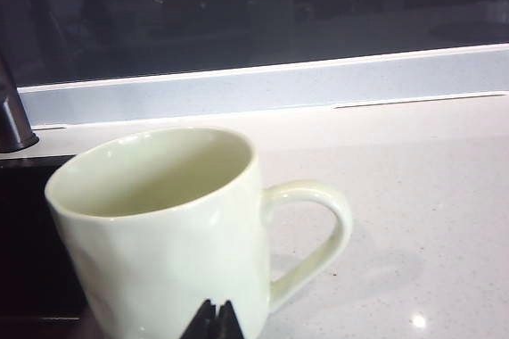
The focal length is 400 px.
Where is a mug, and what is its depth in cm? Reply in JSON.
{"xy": [138, 232], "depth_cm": 13.8}
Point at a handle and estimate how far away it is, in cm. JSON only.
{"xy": [320, 193], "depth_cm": 16.7}
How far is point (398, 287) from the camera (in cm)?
21.8
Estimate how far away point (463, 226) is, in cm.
26.0
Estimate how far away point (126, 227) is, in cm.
13.7
